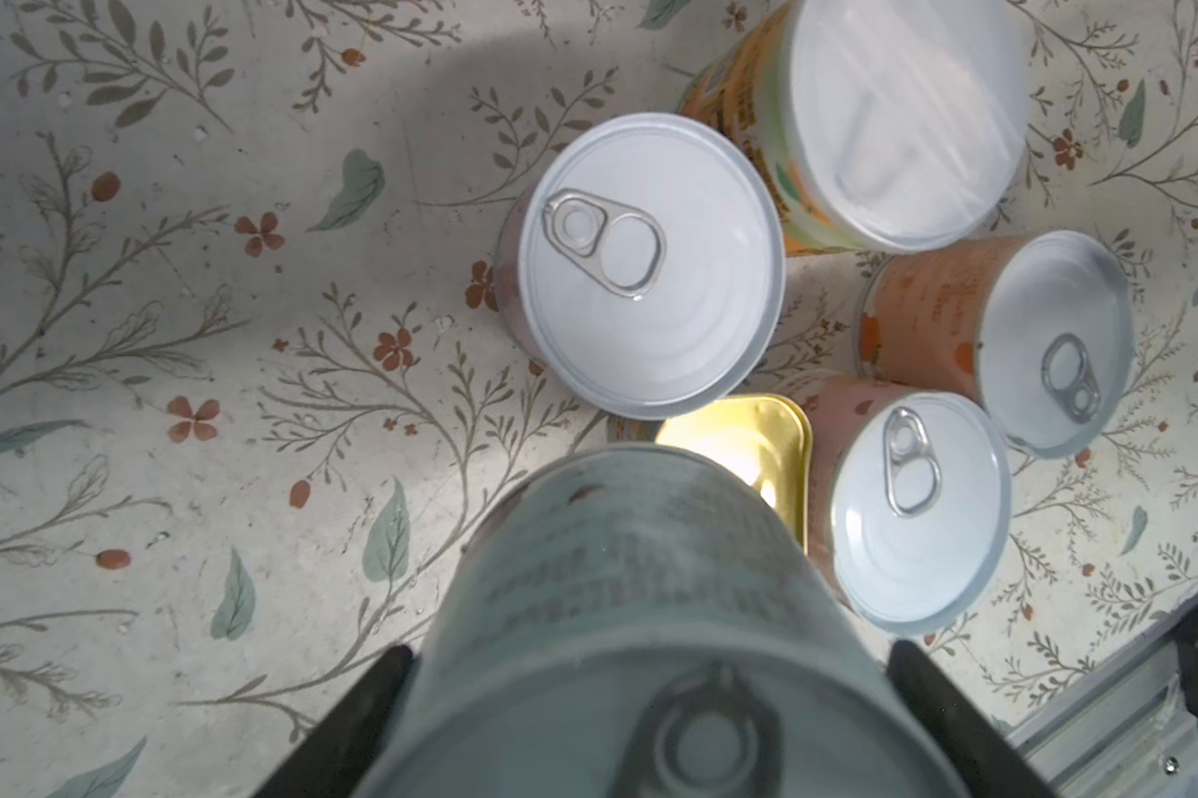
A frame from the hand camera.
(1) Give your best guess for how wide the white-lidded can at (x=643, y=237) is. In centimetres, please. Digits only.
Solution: 7.5
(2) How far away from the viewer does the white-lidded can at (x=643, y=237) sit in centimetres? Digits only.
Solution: 15.9
